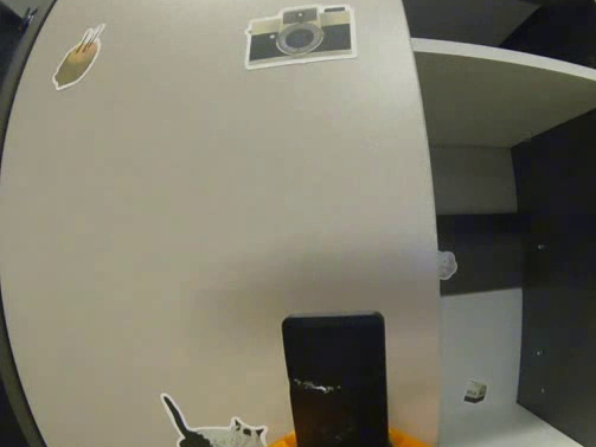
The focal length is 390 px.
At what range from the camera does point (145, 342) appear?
0.542 ft

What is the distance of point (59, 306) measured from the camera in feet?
0.555

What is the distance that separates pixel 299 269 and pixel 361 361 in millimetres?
74

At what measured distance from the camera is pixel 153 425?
162mm

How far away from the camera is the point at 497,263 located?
1.417 ft

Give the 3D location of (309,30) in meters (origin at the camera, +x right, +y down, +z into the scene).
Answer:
(0.003, -0.119, 0.181)

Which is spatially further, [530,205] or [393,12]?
[530,205]

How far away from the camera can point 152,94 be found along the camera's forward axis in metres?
0.177

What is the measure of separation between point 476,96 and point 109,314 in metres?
0.307

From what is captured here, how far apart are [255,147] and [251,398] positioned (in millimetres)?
134

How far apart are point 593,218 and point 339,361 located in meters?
0.339

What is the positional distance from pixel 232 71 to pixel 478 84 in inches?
7.09

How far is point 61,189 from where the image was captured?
175 millimetres

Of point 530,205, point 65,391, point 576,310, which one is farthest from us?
point 530,205

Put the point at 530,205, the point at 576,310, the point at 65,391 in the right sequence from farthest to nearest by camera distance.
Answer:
1. the point at 530,205
2. the point at 576,310
3. the point at 65,391

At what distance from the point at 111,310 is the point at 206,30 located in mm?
172

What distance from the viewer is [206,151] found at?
0.560 ft

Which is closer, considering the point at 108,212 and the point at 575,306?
the point at 108,212

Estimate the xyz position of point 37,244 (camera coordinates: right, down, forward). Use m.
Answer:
(-0.144, 0.008, 0.172)

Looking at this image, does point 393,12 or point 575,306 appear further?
point 575,306

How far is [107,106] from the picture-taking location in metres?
0.179

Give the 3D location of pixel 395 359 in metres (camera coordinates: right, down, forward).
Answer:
(0.040, 0.064, 0.144)

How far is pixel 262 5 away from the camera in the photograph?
182 millimetres
